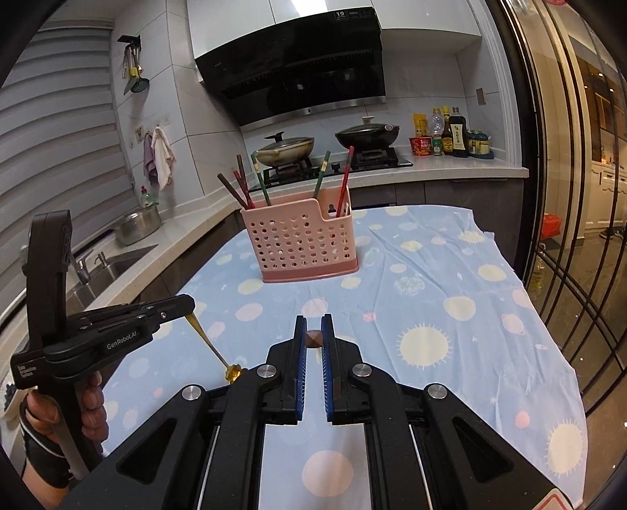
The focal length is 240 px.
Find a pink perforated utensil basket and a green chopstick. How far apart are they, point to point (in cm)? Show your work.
Pink perforated utensil basket: at (297, 241), depth ≈ 41.3 cm
Green chopstick: at (323, 167), depth ≈ 40.2 cm
Difference in the image plane ≈ 13.8 cm
Depth difference = 41.3 - 40.2 = 1.1 cm
Total distance = sqrt(difference in the image plane^2 + depth difference^2) = sqrt(13.8^2 + 1.1^2) = 13.8 cm
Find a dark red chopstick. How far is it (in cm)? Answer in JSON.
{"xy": [351, 151], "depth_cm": 39.9}
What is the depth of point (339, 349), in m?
0.092
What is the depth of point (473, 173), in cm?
76.5
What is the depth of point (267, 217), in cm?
39.5
